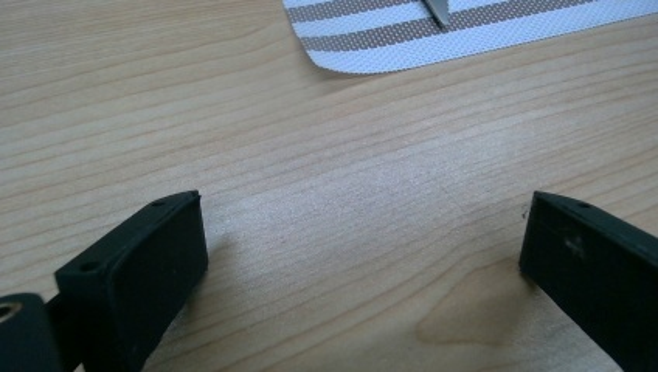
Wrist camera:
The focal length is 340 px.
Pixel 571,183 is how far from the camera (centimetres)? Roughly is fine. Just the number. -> 11
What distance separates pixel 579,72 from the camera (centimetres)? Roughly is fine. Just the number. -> 13
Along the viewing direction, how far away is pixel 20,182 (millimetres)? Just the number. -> 111
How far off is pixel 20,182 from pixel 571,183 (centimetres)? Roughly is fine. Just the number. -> 18
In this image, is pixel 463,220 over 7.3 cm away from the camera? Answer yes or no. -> yes
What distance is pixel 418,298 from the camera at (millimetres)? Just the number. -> 96
